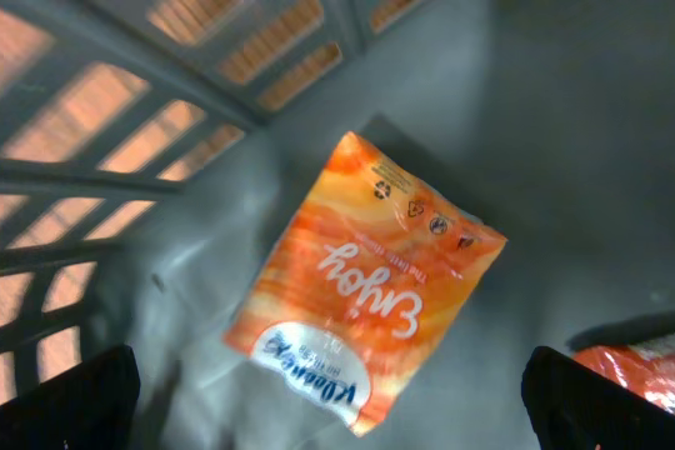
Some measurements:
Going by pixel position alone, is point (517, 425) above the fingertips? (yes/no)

no

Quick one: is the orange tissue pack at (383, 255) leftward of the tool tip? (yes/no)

no

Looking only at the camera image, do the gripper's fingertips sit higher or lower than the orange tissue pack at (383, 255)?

lower

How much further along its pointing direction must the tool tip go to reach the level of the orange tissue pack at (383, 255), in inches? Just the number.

0.8

